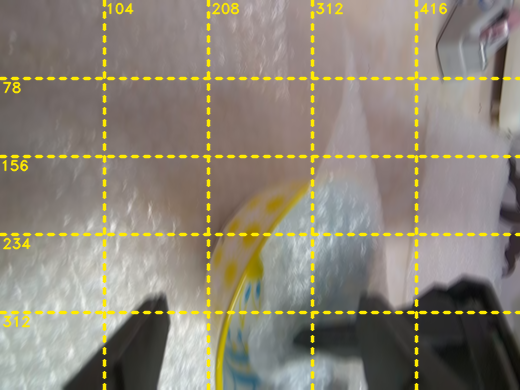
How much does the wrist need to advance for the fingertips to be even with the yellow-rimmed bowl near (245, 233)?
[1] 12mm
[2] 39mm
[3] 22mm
[2] 39mm

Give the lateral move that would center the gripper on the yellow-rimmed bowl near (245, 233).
6mm to the left.

